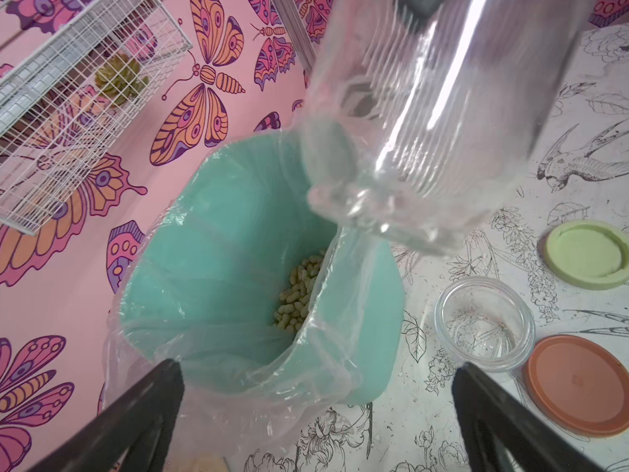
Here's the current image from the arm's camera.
how far ahead along the gripper direction is the pale green lid @ x=593, y=256
(in mm) 208 millimeters
lateral offset of the brown lid @ x=579, y=383 from the gripper fingers? (in mm) 255 millimeters right
Is the pale green lid @ x=593, y=256 to the gripper's left or to its right? right
Robot self-check: advance 200 millimeters in gripper direction; still short of the brown lid @ x=579, y=383? Reply YES or NO. NO
How much up or down, in tool terms, separates the jaws' aim from the brown lid @ x=579, y=383? (in mm) 167 millimeters down
